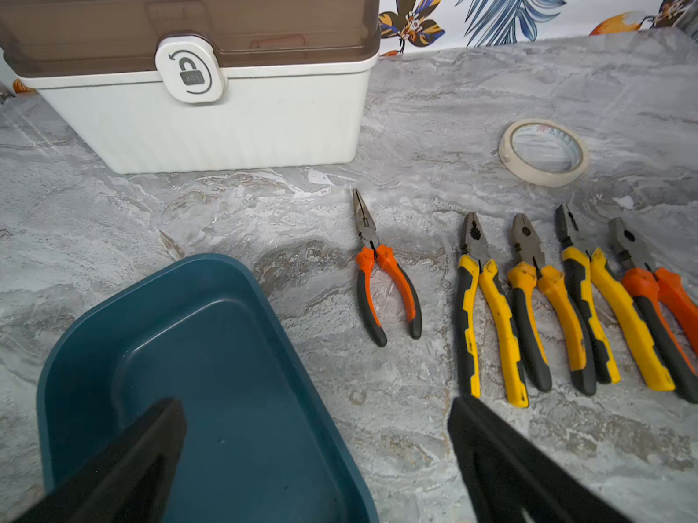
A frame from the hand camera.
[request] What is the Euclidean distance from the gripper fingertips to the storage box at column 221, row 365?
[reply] 7.8 in
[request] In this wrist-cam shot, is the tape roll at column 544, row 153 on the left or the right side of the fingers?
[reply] right
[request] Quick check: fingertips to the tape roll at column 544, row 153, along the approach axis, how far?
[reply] 12.8 in
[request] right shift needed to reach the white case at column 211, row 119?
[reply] nope
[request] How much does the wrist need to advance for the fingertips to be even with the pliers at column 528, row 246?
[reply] 8.0 in
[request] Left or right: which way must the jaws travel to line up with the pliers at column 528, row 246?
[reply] right
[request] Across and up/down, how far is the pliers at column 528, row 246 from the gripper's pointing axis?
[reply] right: 8.4 in, then down: 1.8 in
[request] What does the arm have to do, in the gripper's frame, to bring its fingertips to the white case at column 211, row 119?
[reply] left: 4.2 in, then up: 2.5 in, then forward: 10.3 in
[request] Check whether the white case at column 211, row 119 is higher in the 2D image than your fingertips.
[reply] yep
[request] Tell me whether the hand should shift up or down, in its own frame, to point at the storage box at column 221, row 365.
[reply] down
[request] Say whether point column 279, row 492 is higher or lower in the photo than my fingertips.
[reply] lower
